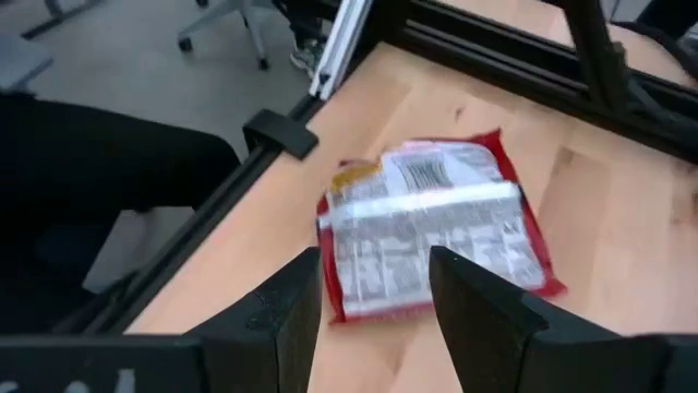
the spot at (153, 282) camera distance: 221 mm
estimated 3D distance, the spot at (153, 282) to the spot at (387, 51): 295 mm
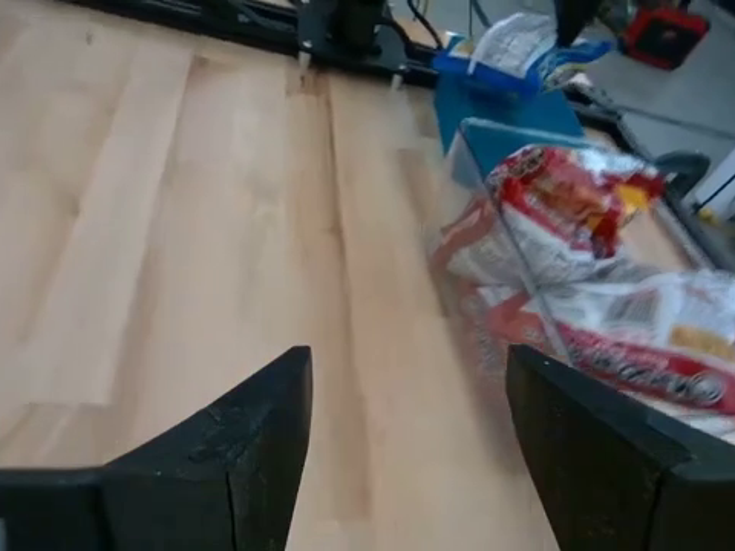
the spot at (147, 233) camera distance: 336 mm
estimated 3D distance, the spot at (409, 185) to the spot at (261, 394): 398 mm
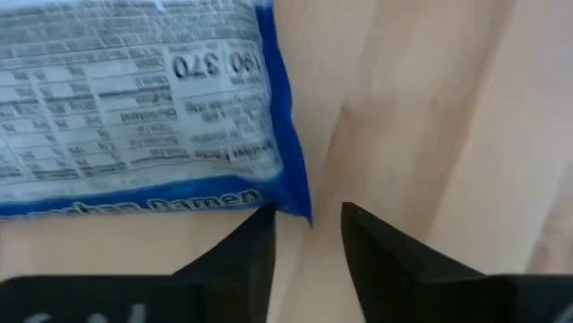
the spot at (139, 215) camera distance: 119 mm
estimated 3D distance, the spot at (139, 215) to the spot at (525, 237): 160 mm
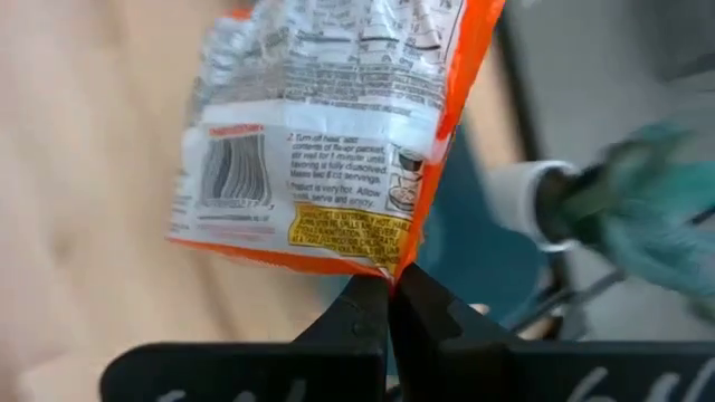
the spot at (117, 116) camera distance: 280 mm
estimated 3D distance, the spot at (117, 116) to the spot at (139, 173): 47 mm
